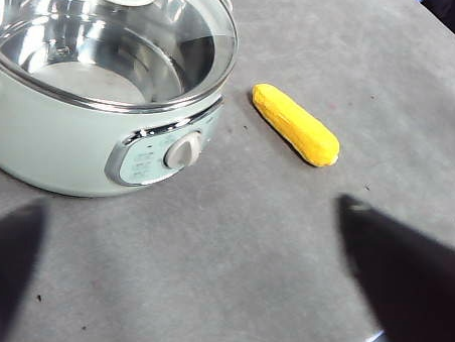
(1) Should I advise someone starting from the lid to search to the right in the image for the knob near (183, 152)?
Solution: Yes
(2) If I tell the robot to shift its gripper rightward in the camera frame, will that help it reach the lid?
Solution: No
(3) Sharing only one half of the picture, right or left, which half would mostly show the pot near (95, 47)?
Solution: Left
